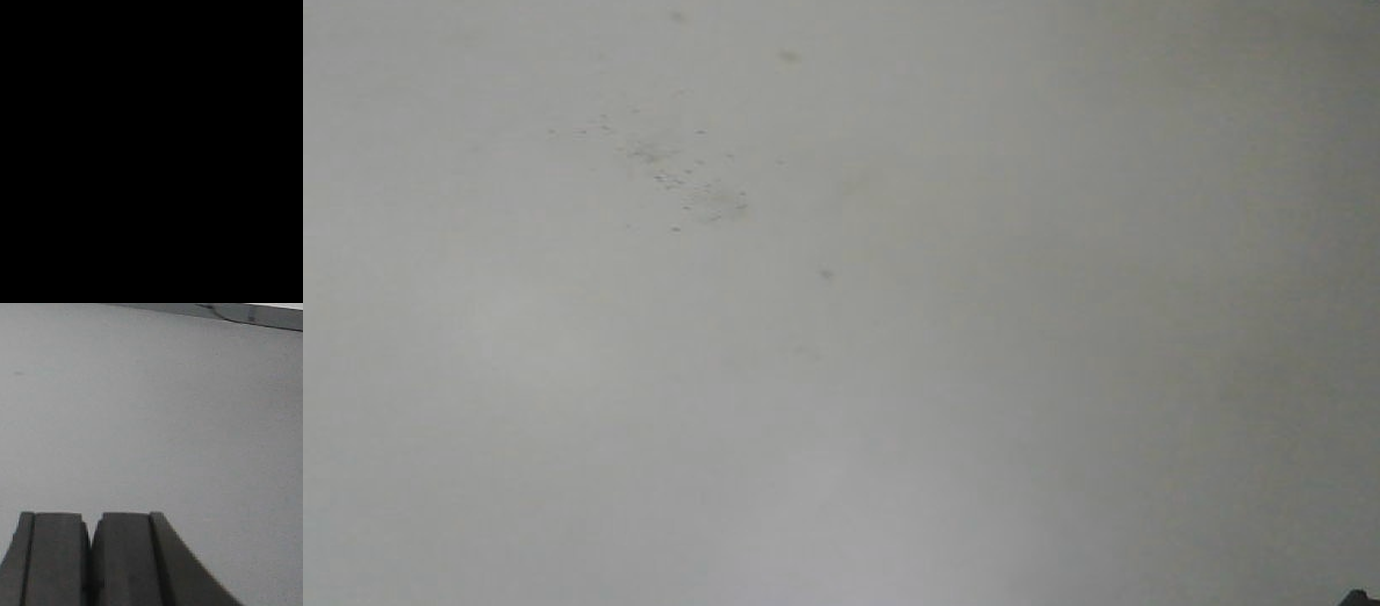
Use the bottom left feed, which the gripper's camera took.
Which of the spot at pixel (113, 373) and the spot at pixel (185, 430) is at the front, depth-wise? Reply in plain English.
The spot at pixel (185, 430), it seems.
5 m — is the spot at pixel (60, 319) closer than that to the camera?
Yep.
What's the distance from my viewpoint to the spot at pixel (92, 359) (meters)? Reply in plain English.
2.48 m or so.
Estimate how far from the lens the spot at pixel (246, 422) is. (Unit: meters) Reply in plain English.
2.07 m, roughly.
What's the depth to the spot at pixel (253, 468) (meters)? Reply in plain English.
The spot at pixel (253, 468) sits about 1.83 m away.
How much distance separates the camera from the spot at pixel (117, 408) (meters)? Reply in plain English.
About 2.11 m.
Let me check the distance from the spot at pixel (246, 422) to the spot at pixel (60, 319). (Unit: meters) Reply in plain English.
Somewhere around 1.29 m.
